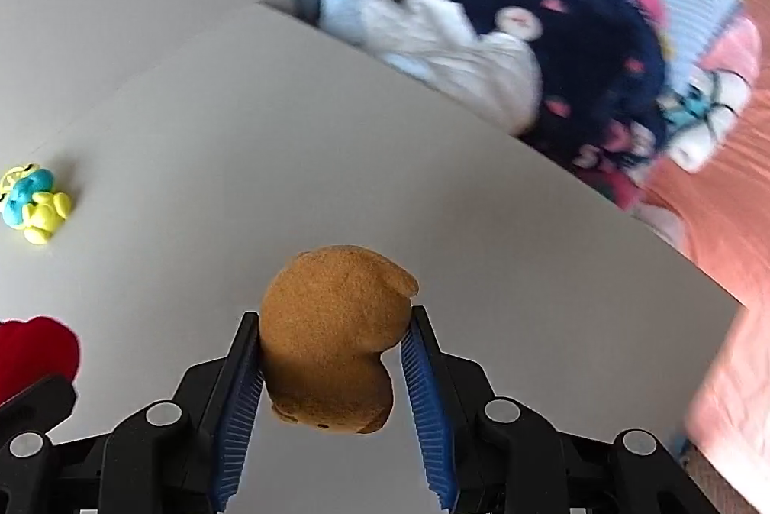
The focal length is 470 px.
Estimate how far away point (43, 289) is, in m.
0.285
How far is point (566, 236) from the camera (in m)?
0.237
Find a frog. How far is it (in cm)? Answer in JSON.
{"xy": [33, 211], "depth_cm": 30.7}
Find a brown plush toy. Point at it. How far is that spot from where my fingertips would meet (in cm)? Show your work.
Where the fingertips would meet: at (336, 337), depth ≈ 12.9 cm
Brown plush toy: at (334, 347), depth ≈ 10.0 cm
Forward = object depth - fingertip depth = 10.0 - 12.9 = -2.9 cm
Right of the fingertips ≈ -0.1 cm
Down from the fingertips ≈ -0.6 cm
Distance = √(forward² + right² + down²) = √((-2.9)² + (-0.1)² + (-0.6)²) = 3.0 cm
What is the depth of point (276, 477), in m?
0.193
